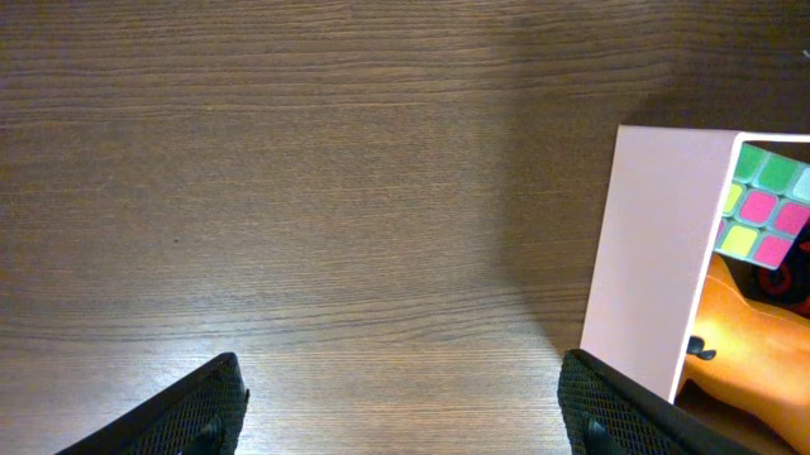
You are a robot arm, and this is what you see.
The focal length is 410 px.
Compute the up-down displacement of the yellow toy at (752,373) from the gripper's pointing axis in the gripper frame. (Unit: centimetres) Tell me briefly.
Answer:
Just 10.7 cm down.
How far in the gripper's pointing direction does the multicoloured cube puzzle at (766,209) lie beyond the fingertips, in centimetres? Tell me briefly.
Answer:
The multicoloured cube puzzle at (766,209) is 12.6 cm ahead.
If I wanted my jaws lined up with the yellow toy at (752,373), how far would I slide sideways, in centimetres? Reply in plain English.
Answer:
20.0 cm right to line up with the yellow toy at (752,373).
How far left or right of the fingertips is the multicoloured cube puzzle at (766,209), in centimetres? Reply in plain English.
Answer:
18.9 cm right to line up with the multicoloured cube puzzle at (766,209).
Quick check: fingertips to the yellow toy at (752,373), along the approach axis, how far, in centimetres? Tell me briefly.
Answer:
10.5 cm along the approach axis.
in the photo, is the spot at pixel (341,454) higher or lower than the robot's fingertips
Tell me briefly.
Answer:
The spot at pixel (341,454) is lower in the photo.
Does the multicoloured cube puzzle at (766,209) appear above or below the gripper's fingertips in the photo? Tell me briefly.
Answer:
In the photo, the multicoloured cube puzzle at (766,209) is above the gripper's fingertips.
